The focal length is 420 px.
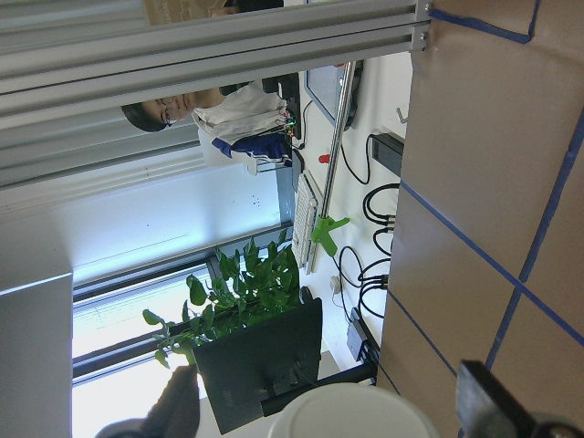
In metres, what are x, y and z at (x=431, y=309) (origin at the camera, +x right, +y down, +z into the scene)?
(0.217, 0.144, 0.671)

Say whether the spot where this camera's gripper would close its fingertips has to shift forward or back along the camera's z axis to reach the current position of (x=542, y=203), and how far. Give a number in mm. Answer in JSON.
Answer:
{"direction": "forward", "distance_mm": 256}

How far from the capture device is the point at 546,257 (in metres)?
0.431

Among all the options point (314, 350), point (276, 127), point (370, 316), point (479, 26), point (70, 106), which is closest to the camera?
point (70, 106)

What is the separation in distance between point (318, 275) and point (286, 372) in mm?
395

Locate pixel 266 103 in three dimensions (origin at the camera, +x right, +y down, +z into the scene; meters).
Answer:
(-0.097, -0.414, 1.521)

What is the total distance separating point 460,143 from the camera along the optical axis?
0.503m

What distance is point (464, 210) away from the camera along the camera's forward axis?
530 millimetres

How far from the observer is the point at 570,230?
395mm

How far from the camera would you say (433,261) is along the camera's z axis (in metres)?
0.627

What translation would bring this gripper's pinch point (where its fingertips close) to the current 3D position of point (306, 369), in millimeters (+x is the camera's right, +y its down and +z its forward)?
(22, 357, 1012)

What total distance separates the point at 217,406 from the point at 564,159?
3.255 ft

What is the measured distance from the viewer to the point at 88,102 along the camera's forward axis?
39.4 centimetres

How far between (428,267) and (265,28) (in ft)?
1.366

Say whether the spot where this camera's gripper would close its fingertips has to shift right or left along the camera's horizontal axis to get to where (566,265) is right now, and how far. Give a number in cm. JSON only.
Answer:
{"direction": "right", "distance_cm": 25.2}

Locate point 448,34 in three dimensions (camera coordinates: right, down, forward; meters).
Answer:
(0.171, -0.204, 0.468)

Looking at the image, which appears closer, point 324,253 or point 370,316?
point 370,316

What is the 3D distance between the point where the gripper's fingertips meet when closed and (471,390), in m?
0.052

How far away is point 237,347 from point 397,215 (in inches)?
19.99

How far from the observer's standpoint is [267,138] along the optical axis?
1.599 m

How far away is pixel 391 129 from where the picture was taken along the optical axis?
2.525ft

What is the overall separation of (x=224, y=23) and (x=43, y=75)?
0.167 m

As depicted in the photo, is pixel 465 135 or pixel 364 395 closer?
pixel 364 395

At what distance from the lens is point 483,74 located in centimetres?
44.1

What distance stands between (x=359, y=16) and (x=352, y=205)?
2.007 ft

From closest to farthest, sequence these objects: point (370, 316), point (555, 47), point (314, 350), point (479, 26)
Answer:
point (555, 47), point (479, 26), point (370, 316), point (314, 350)

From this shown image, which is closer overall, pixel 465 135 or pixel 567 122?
pixel 567 122
